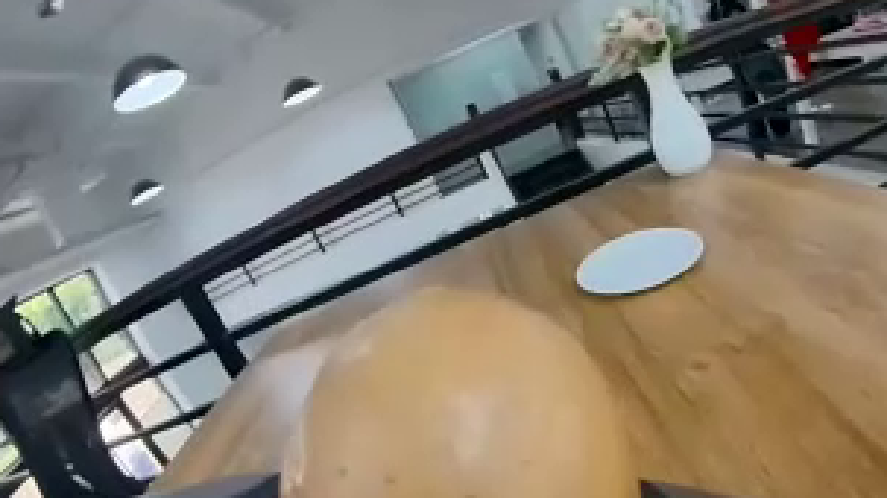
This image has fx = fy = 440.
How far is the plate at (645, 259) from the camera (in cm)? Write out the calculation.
Real span ≈ 15.4 cm
Opposite edges: (578, 282), (700, 241)
Apparent span = √((700 − 578)² + (282 − 241)²) = 129 px
Depth = focal length × real span ÷ apparent span = 440 × 15.4 ÷ 129 = 52.5 cm
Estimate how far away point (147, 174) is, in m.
6.21
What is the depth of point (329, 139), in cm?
636.8
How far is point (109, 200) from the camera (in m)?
5.46
